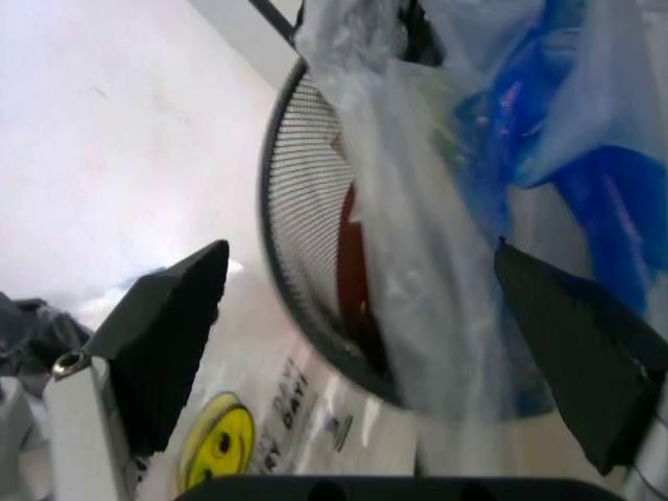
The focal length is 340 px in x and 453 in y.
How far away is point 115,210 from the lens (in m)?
0.441

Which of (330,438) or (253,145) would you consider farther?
(253,145)

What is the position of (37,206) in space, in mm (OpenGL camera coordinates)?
(-348, 42, -395)

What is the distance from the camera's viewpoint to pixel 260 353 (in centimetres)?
42.0

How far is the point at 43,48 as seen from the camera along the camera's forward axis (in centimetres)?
45.8

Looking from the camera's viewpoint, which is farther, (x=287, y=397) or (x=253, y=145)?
(x=253, y=145)

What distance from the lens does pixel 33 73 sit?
442mm

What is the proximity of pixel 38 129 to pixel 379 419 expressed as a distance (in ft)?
1.710

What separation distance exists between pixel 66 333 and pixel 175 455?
0.147 m

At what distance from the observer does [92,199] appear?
1.410 feet

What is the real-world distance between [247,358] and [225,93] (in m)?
0.380

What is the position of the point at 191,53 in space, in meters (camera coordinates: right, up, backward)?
(-0.251, 0.266, -0.596)

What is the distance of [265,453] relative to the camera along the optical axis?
0.407 m

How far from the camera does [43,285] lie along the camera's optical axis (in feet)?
1.227

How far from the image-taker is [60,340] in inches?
13.20

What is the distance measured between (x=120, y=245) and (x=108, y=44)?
25.7 cm

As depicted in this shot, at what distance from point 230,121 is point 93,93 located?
19.8cm

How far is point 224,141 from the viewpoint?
0.573 meters

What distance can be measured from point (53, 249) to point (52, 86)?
18.2 centimetres

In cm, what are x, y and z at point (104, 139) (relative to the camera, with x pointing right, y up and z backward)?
(-31.5, 11.9, -46.4)

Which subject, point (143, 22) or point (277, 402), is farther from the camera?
point (143, 22)
